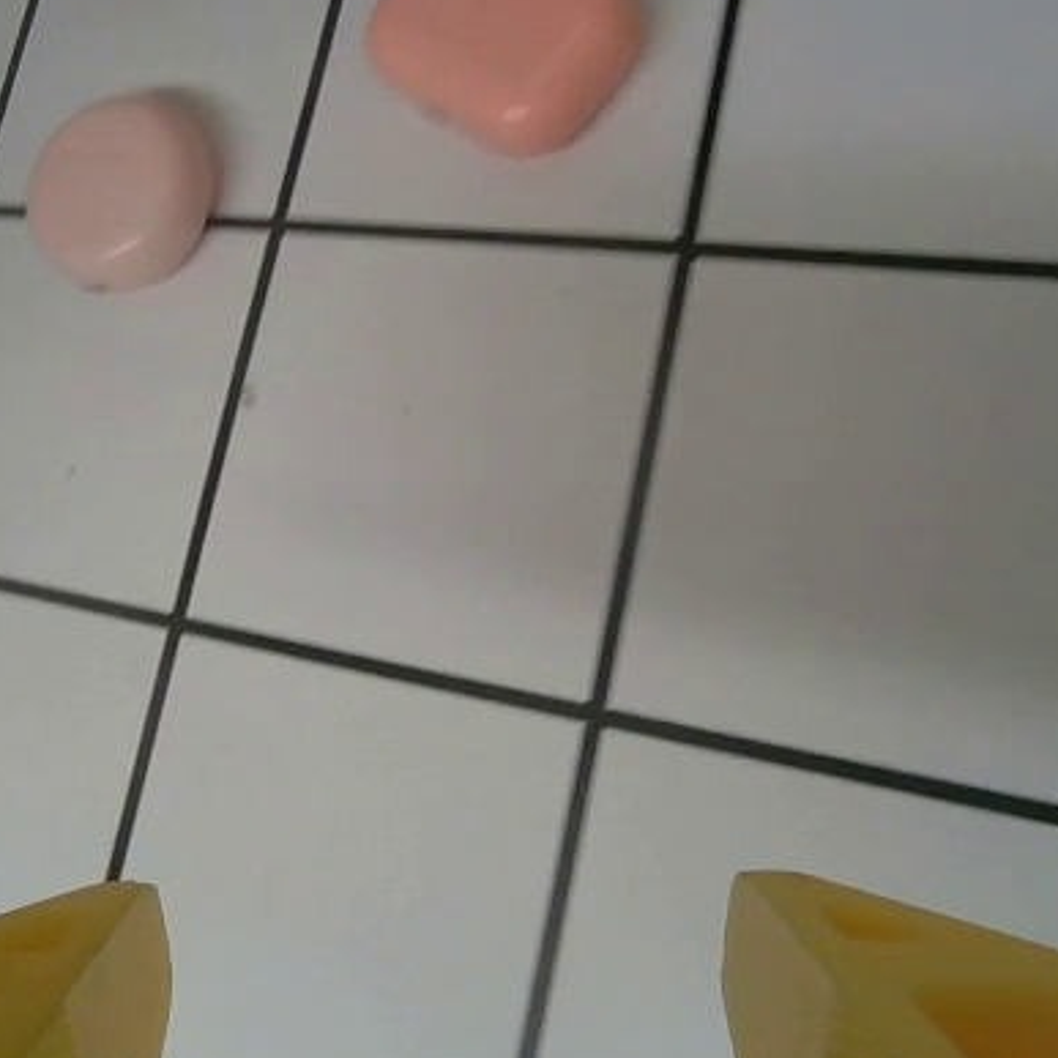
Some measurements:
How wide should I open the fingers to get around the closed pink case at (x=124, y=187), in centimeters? approx. 4.9 cm
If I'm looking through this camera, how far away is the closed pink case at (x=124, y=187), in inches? approx. 10.2 in
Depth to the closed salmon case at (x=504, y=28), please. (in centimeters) approx. 23.2 cm
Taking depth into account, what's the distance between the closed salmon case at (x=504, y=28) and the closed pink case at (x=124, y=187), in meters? approx. 0.097 m
